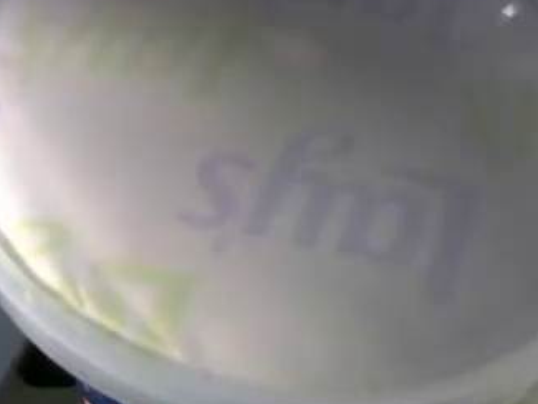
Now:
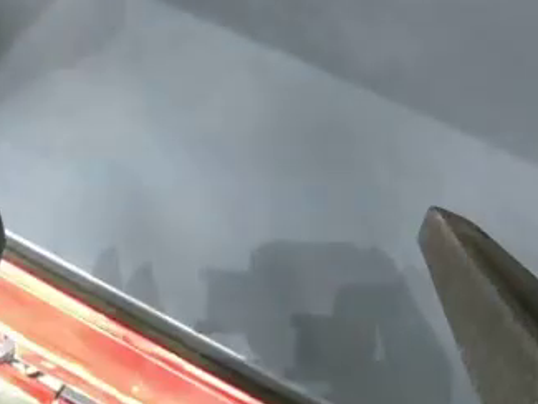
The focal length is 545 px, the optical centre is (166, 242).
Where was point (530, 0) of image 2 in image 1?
out of view
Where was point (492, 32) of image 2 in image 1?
out of view
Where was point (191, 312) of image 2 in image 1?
out of view
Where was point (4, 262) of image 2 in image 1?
out of view
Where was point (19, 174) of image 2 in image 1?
out of view
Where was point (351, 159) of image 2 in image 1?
out of view
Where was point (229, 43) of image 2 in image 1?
out of view
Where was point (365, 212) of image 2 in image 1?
out of view
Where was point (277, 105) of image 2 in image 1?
out of view
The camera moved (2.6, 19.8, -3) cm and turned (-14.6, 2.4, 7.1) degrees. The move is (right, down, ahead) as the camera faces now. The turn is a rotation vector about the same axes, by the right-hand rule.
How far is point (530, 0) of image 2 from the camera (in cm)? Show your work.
Match in image 1: out of view, so can't triangulate
Estimated depth ~ 27.5 cm
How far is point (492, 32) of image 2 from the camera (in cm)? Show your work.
Match in image 1: out of view, so can't triangulate
Estimated depth ~ 26.6 cm
